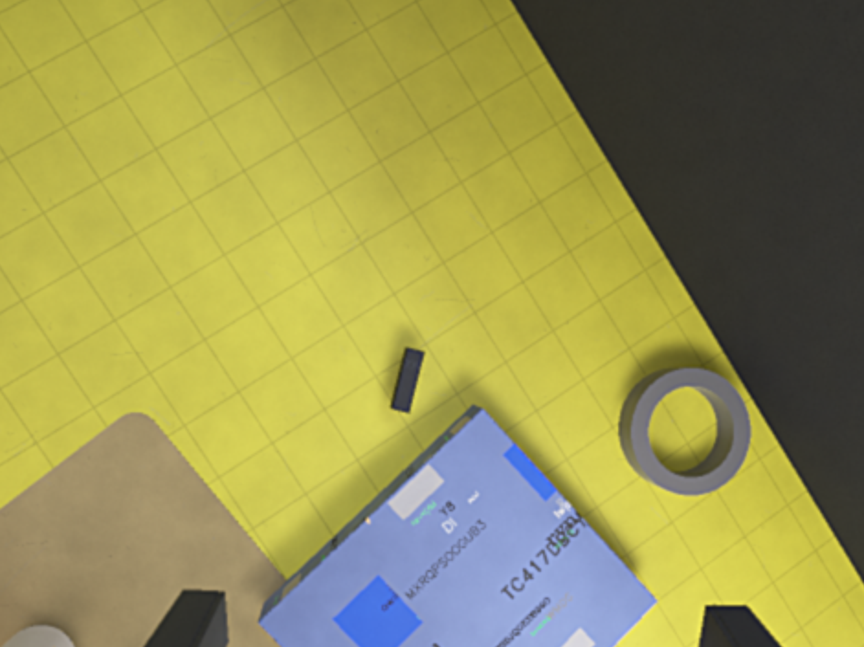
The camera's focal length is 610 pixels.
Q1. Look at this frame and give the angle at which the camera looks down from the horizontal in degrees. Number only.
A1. 81

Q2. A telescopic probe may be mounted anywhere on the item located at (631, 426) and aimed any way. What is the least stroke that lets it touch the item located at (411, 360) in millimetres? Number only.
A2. 180

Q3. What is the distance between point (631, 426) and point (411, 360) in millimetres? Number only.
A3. 190

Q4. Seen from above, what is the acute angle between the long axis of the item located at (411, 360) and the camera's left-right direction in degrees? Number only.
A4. 76

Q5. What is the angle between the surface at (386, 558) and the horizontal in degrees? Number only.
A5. 0

